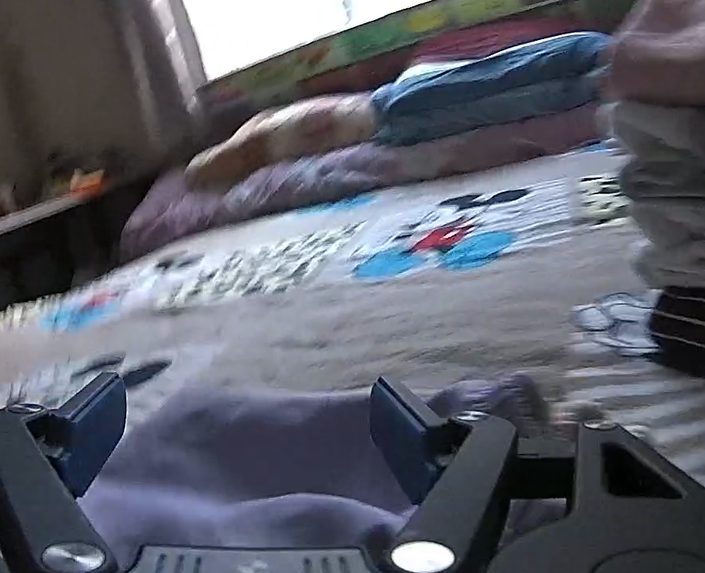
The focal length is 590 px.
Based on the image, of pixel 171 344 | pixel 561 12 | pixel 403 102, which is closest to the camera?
pixel 171 344

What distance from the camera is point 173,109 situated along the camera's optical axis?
1760 millimetres

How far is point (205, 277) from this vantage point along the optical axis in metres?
0.871

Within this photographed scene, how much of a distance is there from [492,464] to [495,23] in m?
1.554

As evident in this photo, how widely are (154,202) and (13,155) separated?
0.920 meters

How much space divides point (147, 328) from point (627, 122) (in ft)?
1.888

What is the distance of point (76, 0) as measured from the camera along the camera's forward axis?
177.1cm

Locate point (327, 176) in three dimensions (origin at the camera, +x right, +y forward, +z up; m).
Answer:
(-0.051, 1.242, 0.232)

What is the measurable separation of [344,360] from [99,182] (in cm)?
154.1

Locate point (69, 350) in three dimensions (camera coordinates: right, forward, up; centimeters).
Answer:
(-34.6, 67.7, -8.4)

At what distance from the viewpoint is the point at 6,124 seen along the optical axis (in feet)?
6.682

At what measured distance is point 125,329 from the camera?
0.698 m

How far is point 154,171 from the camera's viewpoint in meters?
1.873

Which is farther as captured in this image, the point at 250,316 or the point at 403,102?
the point at 403,102

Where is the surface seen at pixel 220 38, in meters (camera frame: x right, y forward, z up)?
(-0.412, 1.781, 0.805)

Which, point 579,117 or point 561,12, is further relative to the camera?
point 561,12

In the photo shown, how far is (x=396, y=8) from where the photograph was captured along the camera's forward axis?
5.327ft

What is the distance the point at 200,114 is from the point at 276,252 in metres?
1.059

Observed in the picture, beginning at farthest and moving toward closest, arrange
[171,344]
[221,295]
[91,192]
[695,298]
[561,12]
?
[91,192]
[561,12]
[221,295]
[171,344]
[695,298]

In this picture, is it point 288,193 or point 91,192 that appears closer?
point 288,193

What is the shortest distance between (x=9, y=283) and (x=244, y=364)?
6.313 ft

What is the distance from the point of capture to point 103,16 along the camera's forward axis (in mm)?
1756

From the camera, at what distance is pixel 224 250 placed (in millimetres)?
1059
